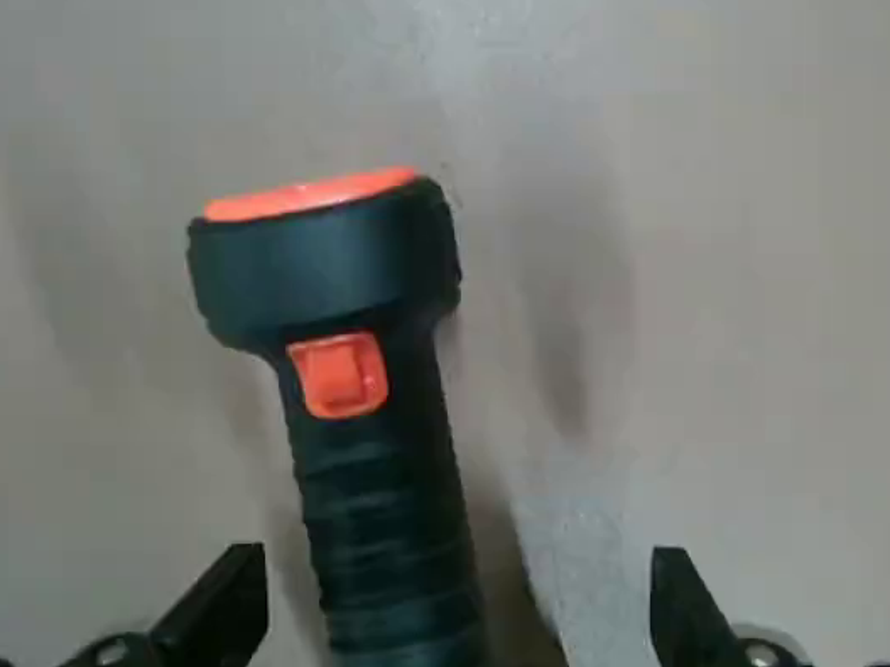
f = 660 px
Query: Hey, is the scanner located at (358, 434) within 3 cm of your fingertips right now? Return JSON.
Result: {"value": false}
